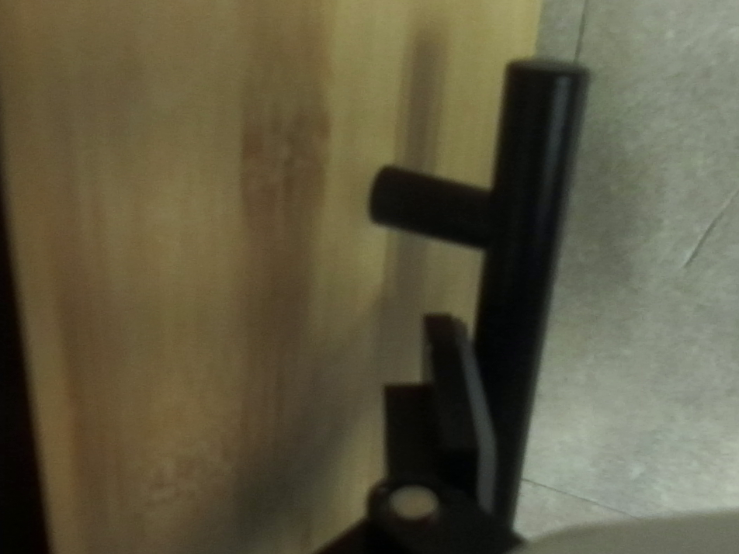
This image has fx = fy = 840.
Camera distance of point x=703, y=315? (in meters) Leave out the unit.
0.205
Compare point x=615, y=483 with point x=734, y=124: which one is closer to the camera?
point x=734, y=124
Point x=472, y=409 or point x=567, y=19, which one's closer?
point x=472, y=409
